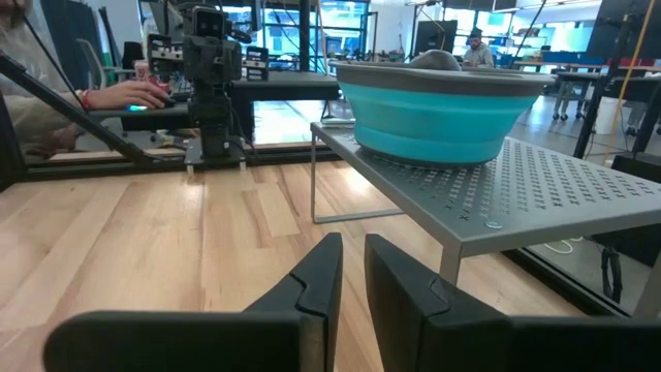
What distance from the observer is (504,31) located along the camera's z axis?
4.206 metres

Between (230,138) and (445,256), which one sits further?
(230,138)

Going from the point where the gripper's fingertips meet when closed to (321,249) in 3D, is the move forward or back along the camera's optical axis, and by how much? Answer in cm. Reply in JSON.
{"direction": "back", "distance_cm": 2.0}

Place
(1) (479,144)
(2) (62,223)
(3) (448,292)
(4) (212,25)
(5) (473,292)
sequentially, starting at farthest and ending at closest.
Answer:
(4) (212,25)
(2) (62,223)
(5) (473,292)
(1) (479,144)
(3) (448,292)

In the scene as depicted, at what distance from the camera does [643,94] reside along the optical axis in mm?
2182

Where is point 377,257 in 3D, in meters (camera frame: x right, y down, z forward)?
(0.013, 0.018, 0.086)

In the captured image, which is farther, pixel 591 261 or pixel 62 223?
pixel 591 261

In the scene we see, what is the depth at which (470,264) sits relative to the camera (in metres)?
0.427

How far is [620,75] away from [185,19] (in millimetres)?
2808

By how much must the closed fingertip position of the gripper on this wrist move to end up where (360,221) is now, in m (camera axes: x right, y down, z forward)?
(0.041, 0.033, 0.416)

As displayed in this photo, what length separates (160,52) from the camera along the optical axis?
51.9 cm

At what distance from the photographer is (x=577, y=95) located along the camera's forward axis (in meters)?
4.586

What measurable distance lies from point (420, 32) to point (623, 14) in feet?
7.111

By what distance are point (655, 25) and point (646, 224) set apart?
2.627 m

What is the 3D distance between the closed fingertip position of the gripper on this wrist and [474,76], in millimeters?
173

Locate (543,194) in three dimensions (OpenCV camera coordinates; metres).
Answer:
(0.165, 0.005, 0.254)

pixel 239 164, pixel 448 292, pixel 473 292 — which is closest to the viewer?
pixel 448 292

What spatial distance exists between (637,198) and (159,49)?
0.609 m

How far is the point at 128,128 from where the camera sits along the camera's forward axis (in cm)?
97.6

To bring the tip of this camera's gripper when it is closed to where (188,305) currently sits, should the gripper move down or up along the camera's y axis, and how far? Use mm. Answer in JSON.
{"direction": "down", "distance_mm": 102}

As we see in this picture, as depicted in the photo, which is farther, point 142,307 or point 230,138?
point 230,138

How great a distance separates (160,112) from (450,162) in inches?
37.12

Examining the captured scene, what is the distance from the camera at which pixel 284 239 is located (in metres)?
0.468

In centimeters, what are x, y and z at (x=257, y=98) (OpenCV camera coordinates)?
(-21.9, -28.1, 104.5)

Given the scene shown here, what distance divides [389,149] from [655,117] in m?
2.899

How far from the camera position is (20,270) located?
0.385 m

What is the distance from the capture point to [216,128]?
27.40 inches
